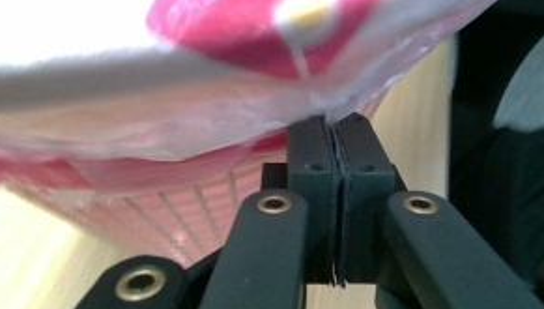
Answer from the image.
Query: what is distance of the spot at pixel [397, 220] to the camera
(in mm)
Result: Approximately 73 mm.
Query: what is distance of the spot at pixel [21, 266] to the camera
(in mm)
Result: Approximately 300 mm.
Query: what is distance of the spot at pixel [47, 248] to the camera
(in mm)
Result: Approximately 307 mm.
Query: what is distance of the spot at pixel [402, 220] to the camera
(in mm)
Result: Approximately 73 mm.
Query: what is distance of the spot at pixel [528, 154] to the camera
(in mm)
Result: Approximately 347 mm.
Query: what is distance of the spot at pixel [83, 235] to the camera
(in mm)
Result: Approximately 312 mm.
